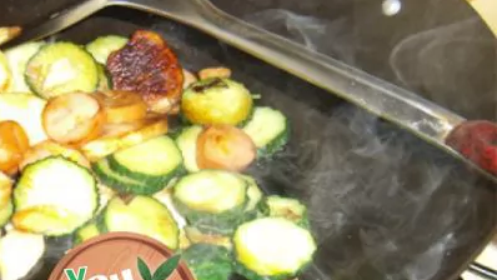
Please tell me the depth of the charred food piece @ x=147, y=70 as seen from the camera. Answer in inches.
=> 21.6
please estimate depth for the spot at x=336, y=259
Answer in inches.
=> 19.9
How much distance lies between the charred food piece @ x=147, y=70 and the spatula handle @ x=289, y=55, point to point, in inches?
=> 2.8
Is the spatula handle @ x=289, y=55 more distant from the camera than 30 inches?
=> no
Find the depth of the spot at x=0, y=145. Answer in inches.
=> 20.2
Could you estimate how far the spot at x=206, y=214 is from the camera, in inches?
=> 19.8
